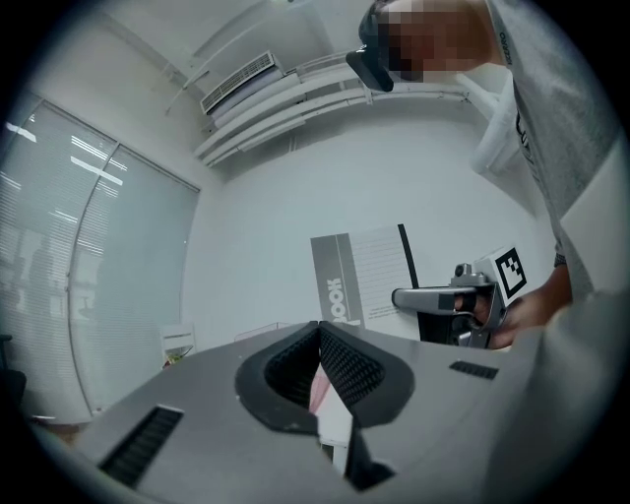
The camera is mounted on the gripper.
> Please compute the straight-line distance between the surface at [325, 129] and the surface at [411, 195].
130 cm.
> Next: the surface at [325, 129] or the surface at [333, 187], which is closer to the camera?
The surface at [333, 187].
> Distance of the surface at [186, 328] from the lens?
109 cm.
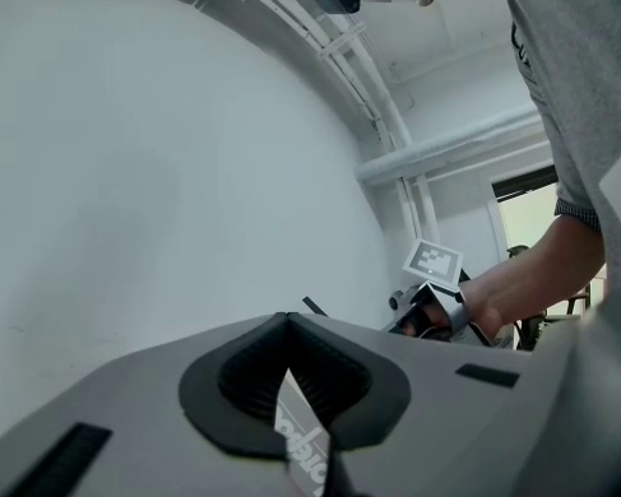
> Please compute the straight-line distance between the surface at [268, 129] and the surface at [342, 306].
111 cm.
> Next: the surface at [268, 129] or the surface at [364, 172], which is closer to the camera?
The surface at [268, 129].
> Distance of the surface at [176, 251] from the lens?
47 cm.
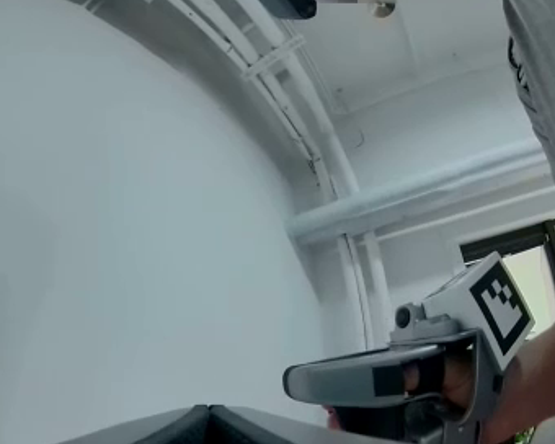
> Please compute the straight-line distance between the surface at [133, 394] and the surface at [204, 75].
193 cm.
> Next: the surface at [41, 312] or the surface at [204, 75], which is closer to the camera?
The surface at [41, 312].
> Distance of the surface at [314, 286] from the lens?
203 cm.
